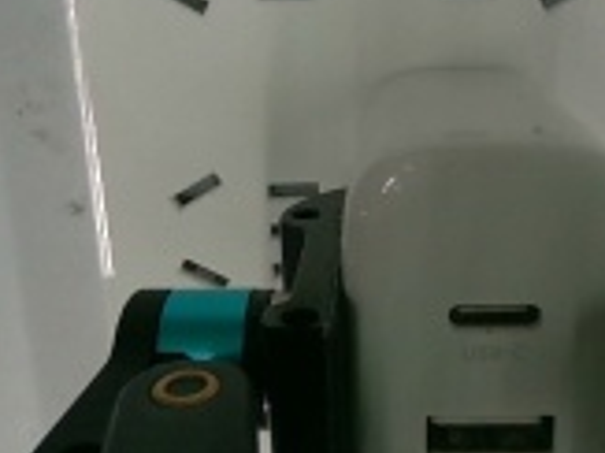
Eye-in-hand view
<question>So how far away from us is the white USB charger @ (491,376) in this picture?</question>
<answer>Approx. 8.3 centimetres.</answer>
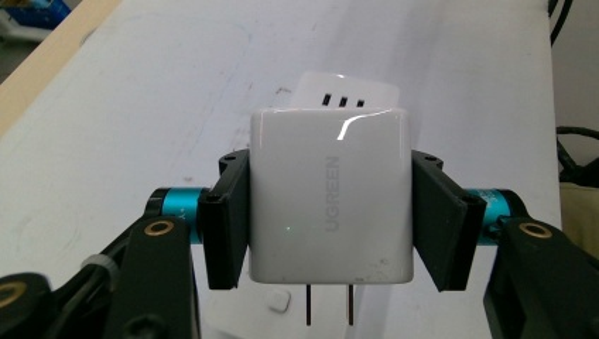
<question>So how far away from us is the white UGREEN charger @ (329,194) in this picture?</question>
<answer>Approx. 7.7 centimetres.</answer>
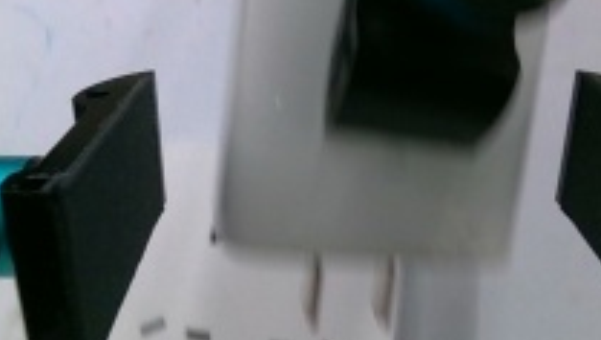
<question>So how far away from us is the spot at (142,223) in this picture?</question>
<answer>Approx. 11.7 centimetres.</answer>
